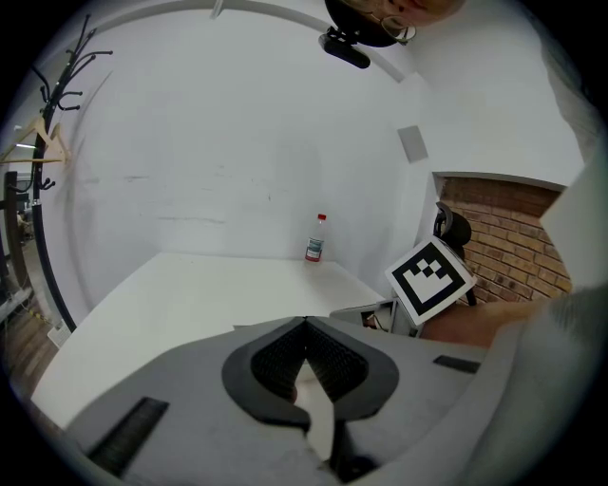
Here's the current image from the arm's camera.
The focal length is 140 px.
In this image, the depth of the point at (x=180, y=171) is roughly 41 cm.
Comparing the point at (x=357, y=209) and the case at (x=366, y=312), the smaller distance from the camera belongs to the case at (x=366, y=312).
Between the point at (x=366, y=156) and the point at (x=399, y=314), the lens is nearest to the point at (x=399, y=314).
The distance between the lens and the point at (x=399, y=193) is 83 cm.
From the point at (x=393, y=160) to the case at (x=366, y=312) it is 98 cm.
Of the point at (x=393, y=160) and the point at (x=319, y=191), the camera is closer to the point at (x=319, y=191).
